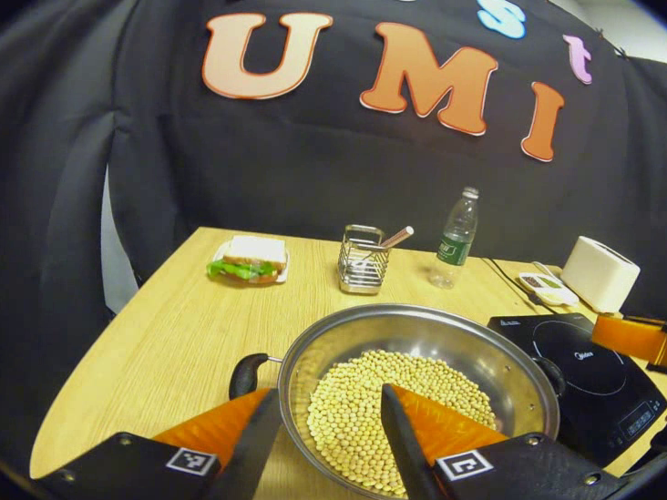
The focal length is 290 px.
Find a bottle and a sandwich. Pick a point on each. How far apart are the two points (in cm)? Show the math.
Bottle: at (453, 250), depth: about 52.4 cm
Sandwich: at (254, 258), depth: about 44.5 cm
Difference across the image: about 35.6 cm
Depth difference = 52.4 - 44.5 = 7.9 cm
Total distance = sqrt(difference across the image^2 + depth difference^2) = sqrt(35.6^2 + 7.9^2) = 36.5 cm
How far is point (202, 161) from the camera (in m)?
0.672
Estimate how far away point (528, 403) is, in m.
0.205
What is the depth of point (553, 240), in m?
0.818
